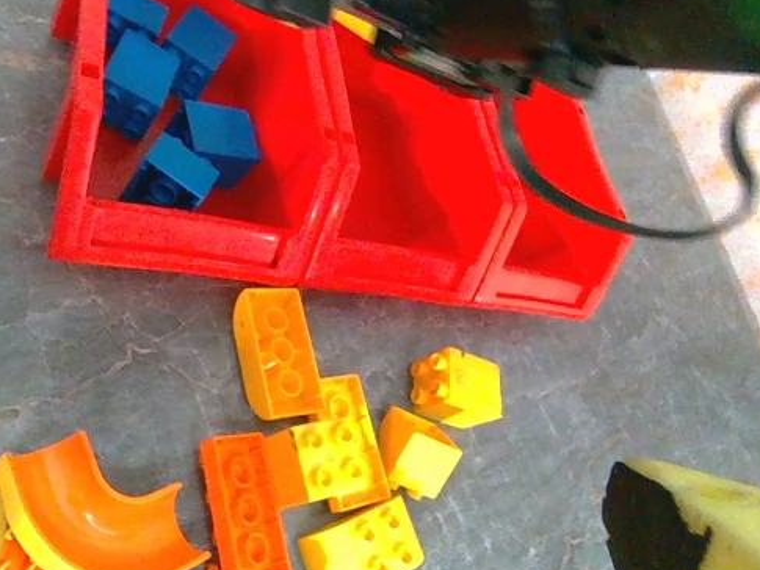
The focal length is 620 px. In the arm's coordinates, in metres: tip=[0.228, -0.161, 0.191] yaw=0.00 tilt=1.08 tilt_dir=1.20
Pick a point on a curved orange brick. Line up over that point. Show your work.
Curved orange brick: at (105, 542)
Going straight down, the gripper lands at: (55, 560)
Error right in the image: about 0.020 m
Error up in the image: about 0.007 m
Image right, in the arm's axes = (cos(yaw), sin(yaw)) = (cos(0.00), sin(0.00)) = (1.000, 0.000)
Image up, in the arm's axes = (-sin(yaw), cos(yaw)) = (0.000, 1.000)
Move = error right * image right + error up * image up = 0.020 * (1.000, 0.000) + 0.007 * (0.000, 1.000) = (0.020, 0.007) m
Target = tip + move = (0.228, -0.161) + (0.020, 0.007) = (0.248, -0.154) m
Length of the move = sqrt(0.020^2 + 0.007^2) = 0.021 m
Lined up before the move (within 0.02 m)? 0.021 >= 0.02, so no
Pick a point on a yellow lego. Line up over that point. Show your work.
Yellow lego: at (353, 558)
Going straight down, the gripper lands at: (55, 560)
Error right in the image: about 0.131 m
Error up in the image: about 0.005 m
Image right, in the arm's axes = (cos(yaw), sin(yaw)) = (cos(0.00), sin(0.00)) = (1.000, 0.000)
Image up, in the arm's axes = (-sin(yaw), cos(yaw)) = (0.000, 1.000)
Move = error right * image right + error up * image up = 0.131 * (1.000, 0.000) + 0.005 * (0.000, 1.000) = (0.131, 0.005) m
Target = tip + move = (0.228, -0.161) + (0.131, 0.005) = (0.359, -0.156) m
Length of the move = sqrt(0.131^2 + 0.005^2) = 0.131 m
Lined up before the move (within 0.02 m)? 0.131 >= 0.02, so no
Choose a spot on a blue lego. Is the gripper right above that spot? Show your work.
Blue lego: at (199, 38)
Going straight down, the gripper lands at: (55, 560)
Error right in the image: about 0.028 m
Error up in the image: about 0.260 m
Image right, in the arm's axes = (cos(yaw), sin(yaw)) = (cos(0.00), sin(0.00)) = (1.000, 0.000)
Image up, in the arm's axes = (-sin(yaw), cos(yaw)) = (0.000, 1.000)
Move = error right * image right + error up * image up = 0.028 * (1.000, 0.000) + 0.260 * (0.000, 1.000) = (0.028, 0.260) m
Target = tip + move = (0.228, -0.161) + (0.028, 0.260) = (0.256, 0.099) m
Length of the move = sqrt(0.028^2 + 0.260^2) = 0.262 m
Lined up (within 0.02 m)? 0.262 >= 0.02, so no
